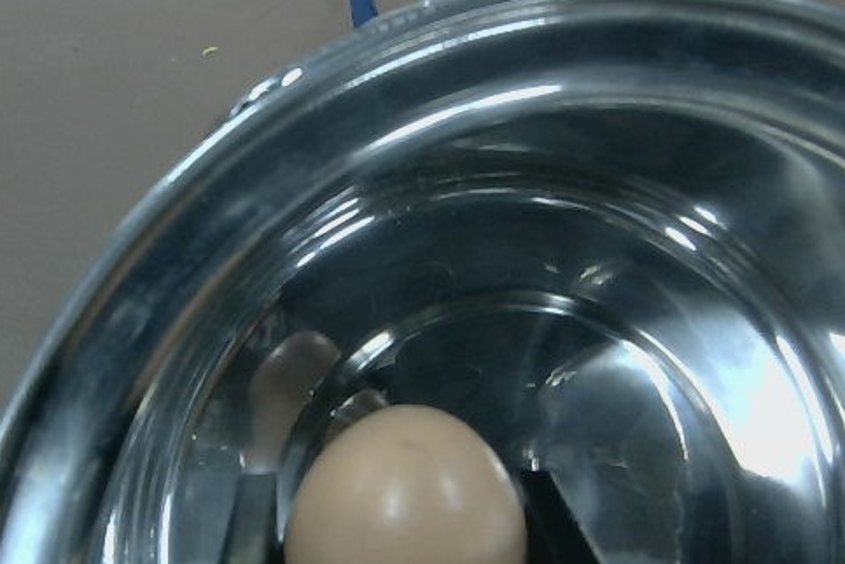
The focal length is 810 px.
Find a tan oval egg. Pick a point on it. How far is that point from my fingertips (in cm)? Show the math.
Where the fingertips would meet: pixel (393, 523), depth ≈ 16.0 cm
Tan oval egg: pixel (405, 549), depth ≈ 12.5 cm
Forward = object depth − fingertip depth = 12.5 − 16.0 = -3.5 cm
Right of the fingertips ≈ -0.1 cm
Down from the fingertips ≈ -0.9 cm
Total distance = √(forward² + right² + down²) = √((-3.5)² + (-0.1)² + (-0.9)²) = 3.6 cm
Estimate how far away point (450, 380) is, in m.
0.244
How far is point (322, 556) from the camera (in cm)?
12.9
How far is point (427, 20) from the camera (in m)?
0.143
